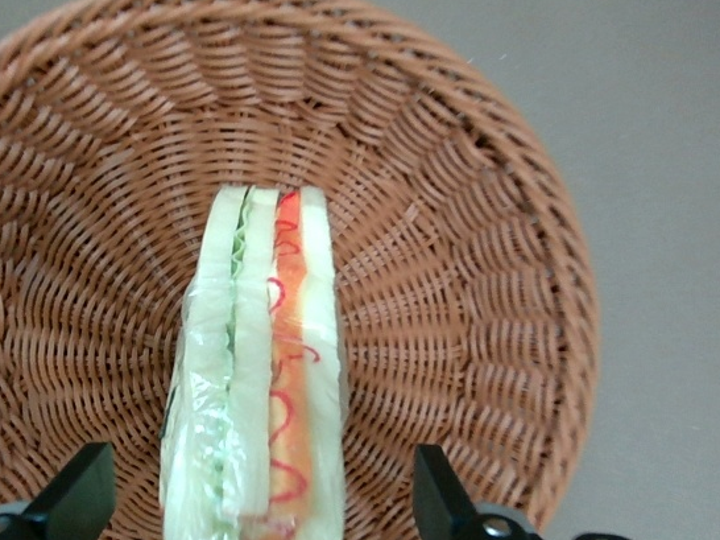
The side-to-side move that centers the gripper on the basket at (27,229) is 0.113 m to the left.
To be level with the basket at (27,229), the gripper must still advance 0.079 m.
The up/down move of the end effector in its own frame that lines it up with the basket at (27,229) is 0.067 m up.
